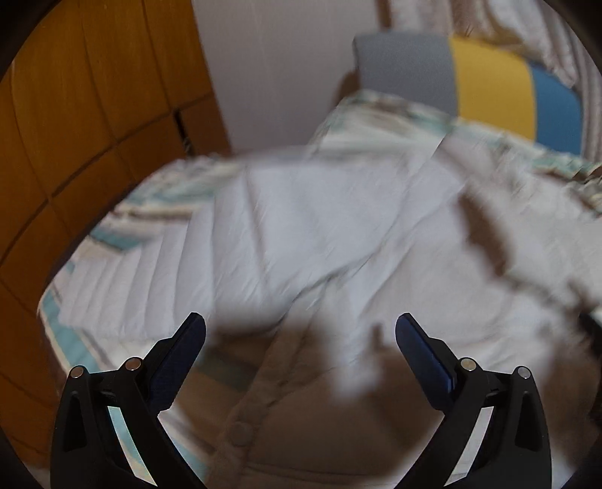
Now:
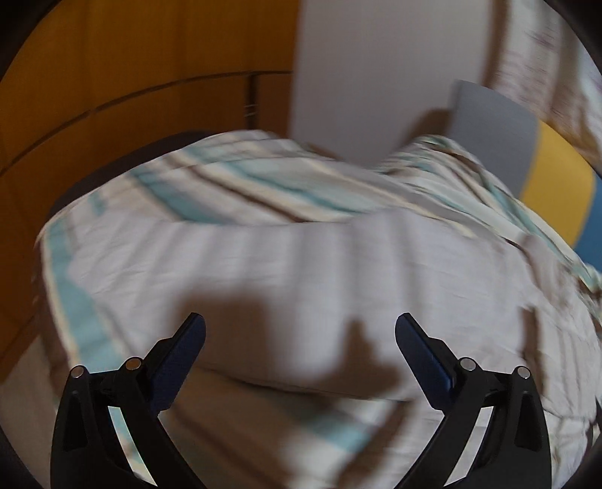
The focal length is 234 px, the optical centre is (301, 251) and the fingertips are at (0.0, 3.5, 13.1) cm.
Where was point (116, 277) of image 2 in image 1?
[87, 307]
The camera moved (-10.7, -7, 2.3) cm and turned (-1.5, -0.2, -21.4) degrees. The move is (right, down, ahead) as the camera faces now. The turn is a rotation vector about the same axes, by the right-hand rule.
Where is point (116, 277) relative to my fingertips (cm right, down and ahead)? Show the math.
Match in image 1: (87, 307)
Lens distortion: too large to triangulate
Depth ≈ 20.1 cm
Right of the camera ≈ -20.9 cm
Down from the camera ≈ 2.9 cm
Offset = (right, down, depth) − fingertips = (-20.9, 2.9, 20.1) − (0.0, 3.5, 13.1) = (-20.9, -0.6, 7.0) cm
Would closing now pinch that exact spot? no
